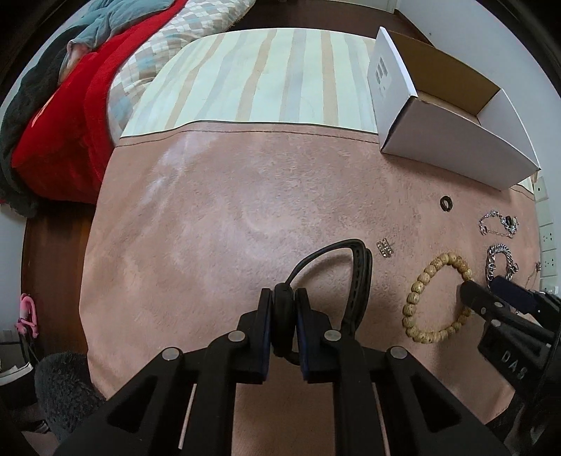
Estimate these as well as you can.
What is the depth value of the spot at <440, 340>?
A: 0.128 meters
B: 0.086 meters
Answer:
A
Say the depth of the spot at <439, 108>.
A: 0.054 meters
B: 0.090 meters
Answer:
B
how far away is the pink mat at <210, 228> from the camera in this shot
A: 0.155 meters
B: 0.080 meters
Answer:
A
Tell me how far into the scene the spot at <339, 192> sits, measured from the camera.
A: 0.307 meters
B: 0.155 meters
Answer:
B
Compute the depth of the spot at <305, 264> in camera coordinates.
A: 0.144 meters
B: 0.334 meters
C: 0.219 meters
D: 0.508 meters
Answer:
A
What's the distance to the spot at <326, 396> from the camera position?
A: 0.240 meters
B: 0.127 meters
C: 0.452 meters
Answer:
B
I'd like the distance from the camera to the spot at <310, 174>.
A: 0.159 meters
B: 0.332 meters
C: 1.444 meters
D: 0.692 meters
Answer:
A
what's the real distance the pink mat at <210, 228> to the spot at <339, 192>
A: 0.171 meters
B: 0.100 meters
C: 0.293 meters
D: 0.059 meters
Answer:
B
